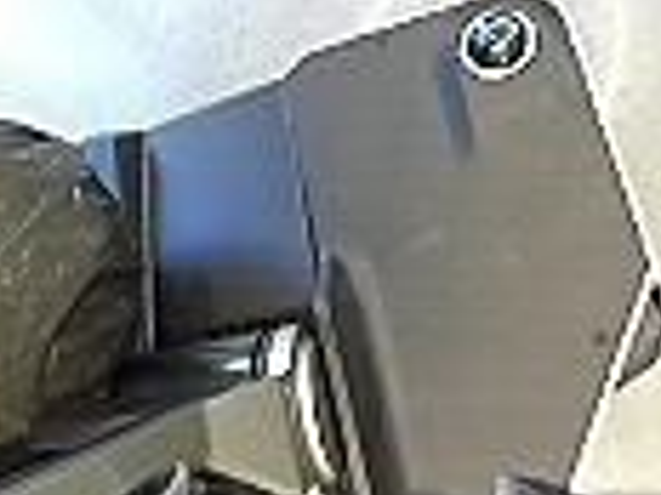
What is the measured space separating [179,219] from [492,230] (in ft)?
1.004

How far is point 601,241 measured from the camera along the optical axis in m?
0.374

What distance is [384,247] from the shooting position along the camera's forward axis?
1.342 ft

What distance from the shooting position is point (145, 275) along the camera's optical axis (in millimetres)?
499

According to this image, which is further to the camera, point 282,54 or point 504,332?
point 282,54

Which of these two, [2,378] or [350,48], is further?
[350,48]

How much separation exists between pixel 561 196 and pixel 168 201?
36.8cm

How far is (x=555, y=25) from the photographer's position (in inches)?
15.56

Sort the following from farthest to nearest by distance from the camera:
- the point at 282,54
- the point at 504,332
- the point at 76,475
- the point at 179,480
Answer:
the point at 282,54
the point at 504,332
the point at 76,475
the point at 179,480

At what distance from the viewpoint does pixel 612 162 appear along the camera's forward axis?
0.379 meters

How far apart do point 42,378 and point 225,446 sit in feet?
0.394

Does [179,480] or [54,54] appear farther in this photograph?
[54,54]

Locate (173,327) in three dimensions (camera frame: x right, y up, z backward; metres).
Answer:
(-0.157, -0.080, -0.500)

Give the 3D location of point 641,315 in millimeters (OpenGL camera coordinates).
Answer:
(208, -47, -370)

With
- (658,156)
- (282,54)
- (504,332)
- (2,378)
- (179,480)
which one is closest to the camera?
(179,480)

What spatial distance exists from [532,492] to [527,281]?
0.308m

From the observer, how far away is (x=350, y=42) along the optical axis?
0.452m

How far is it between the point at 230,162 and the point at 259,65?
32.0cm

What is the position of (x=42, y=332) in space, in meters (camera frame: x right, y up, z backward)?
(-0.171, -0.051, -0.290)

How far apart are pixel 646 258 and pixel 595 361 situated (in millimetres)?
77

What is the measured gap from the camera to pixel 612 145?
1.250 feet

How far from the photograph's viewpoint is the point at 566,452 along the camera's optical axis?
14.20 inches

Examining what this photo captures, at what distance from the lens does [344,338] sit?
397 millimetres
